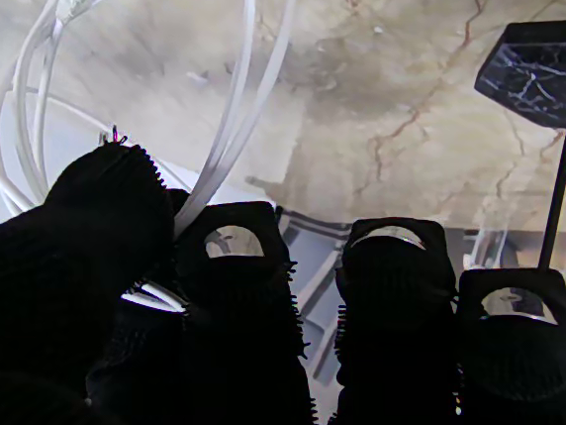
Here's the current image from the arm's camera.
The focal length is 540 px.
Straight-line distance, the surface at x=262, y=279 to the surface at x=565, y=380: forty-nine millimetres.
Measured from the camera, the farther of the surface at x=565, y=380 and the surface at x=411, y=14 is the surface at x=411, y=14.
The 3D distance between the surface at x=411, y=14 and the surface at x=411, y=90 comes to eighty-seven millimetres.
In terms of distance to the camera, between the surface at x=451, y=224 and the surface at x=340, y=35 the larger belongs to the surface at x=451, y=224.
